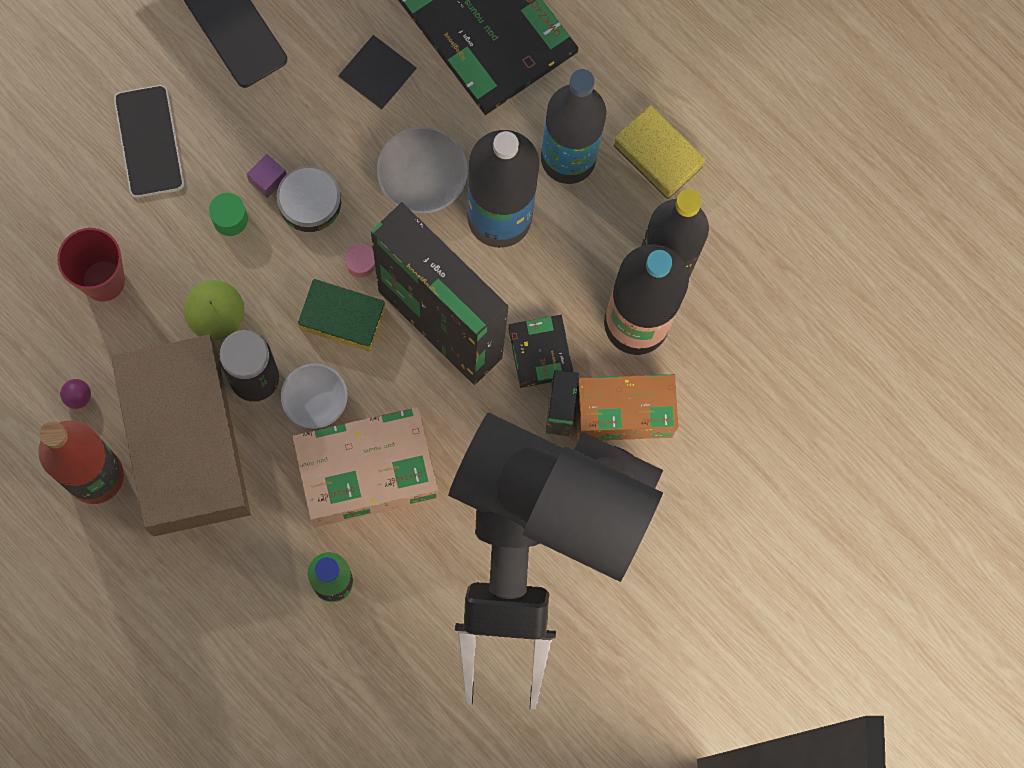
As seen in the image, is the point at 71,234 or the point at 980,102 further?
the point at 980,102

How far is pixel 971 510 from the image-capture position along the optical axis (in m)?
2.76

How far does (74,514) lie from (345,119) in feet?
2.12

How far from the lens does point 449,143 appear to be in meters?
2.82

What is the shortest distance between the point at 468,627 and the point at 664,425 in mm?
490

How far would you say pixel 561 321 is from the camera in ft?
9.09

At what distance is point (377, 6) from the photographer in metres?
2.88

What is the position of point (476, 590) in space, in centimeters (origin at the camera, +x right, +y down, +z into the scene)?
(-4.0, 23.3, 234.9)

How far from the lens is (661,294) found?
8.332ft

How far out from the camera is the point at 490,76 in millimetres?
2845

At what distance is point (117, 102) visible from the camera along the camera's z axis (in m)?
2.83

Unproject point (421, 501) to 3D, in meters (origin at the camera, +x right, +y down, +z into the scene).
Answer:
(-0.118, 0.154, 2.729)

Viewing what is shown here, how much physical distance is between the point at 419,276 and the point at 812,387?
0.60 m

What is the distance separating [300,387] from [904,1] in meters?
1.00

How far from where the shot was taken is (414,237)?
2.51 m

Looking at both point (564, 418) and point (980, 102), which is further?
point (980, 102)
